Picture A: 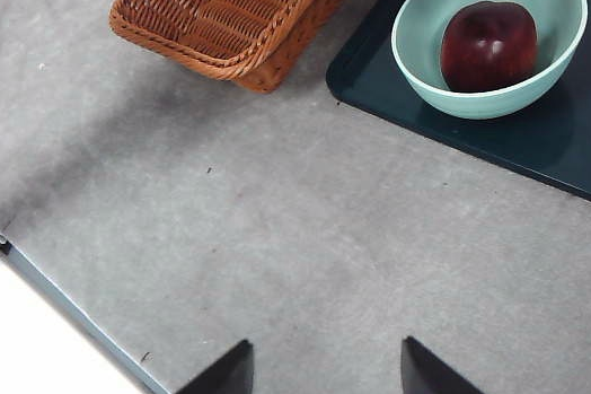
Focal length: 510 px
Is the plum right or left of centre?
Right.

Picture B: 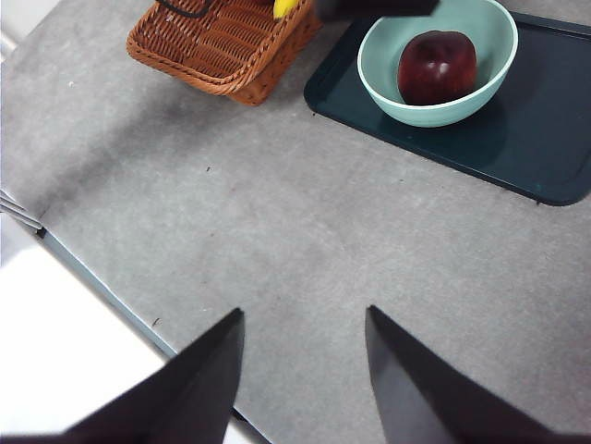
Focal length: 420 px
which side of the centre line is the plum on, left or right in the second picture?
Right.

